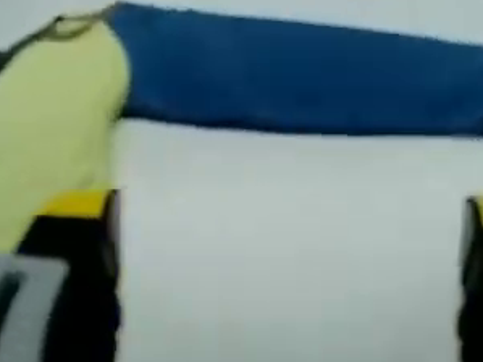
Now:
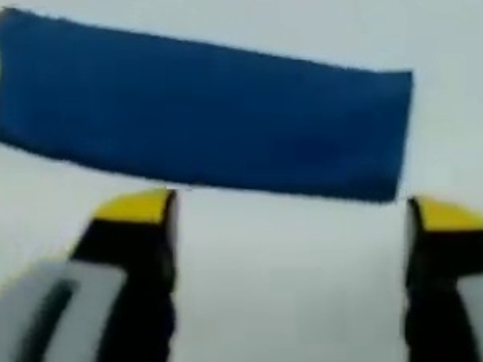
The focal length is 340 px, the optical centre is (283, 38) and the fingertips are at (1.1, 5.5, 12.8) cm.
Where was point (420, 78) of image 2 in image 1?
out of view
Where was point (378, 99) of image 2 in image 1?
out of view
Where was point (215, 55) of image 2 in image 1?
[349, 35]
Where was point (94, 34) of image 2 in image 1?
[225, 22]
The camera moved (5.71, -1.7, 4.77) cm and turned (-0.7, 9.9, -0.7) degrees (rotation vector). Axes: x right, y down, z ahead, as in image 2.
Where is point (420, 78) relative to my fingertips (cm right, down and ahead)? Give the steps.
Same point in image 1: out of view, so can't triangulate
Depth by eye ≈ 20.8 cm
Right of the camera ≈ 8.9 cm
Down from the camera ≈ 2.6 cm
From the fingertips = (right, down, depth) − fingertips = (8.9, 2.6, 20.8) − (1.1, 5.5, 12.8) = (7.8, -2.9, 8.0) cm
Would the fingertips close on that exact spot? no
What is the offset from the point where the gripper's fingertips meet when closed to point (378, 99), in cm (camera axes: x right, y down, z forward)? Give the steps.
Same point in image 1: out of view, so can't triangulate
Depth by eye ≈ 19.5 cm
Right of the camera ≈ 5.7 cm
Down from the camera ≈ 3.7 cm
From the fingertips = (right, down, depth) − fingertips = (5.7, 3.7, 19.5) − (1.1, 5.5, 12.8) = (4.6, -1.8, 6.7) cm
Would the fingertips close on that exact spot? no
